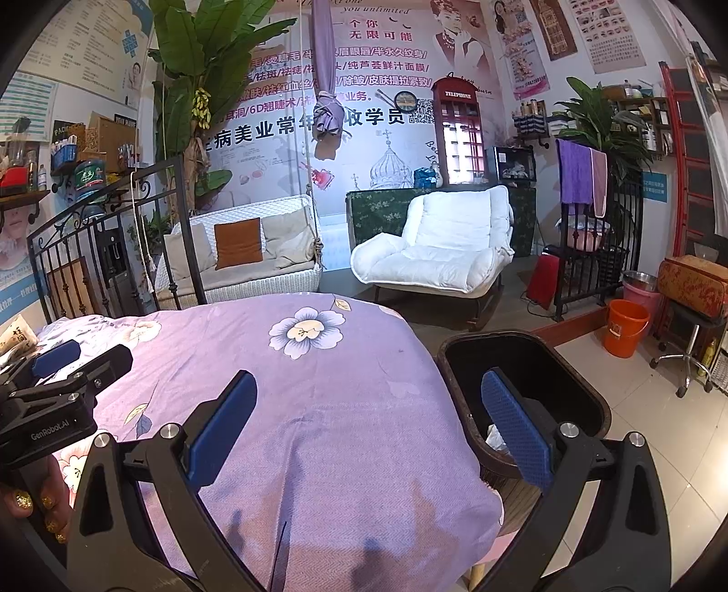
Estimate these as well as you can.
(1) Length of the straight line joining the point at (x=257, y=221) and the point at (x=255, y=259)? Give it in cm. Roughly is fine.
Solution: 29
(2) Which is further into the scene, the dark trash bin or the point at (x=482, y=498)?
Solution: dark trash bin
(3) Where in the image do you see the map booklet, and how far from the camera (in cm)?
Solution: Not in this picture.
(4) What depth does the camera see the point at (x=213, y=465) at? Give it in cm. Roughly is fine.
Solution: 6
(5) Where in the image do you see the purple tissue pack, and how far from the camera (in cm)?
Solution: Can't see any purple tissue pack.
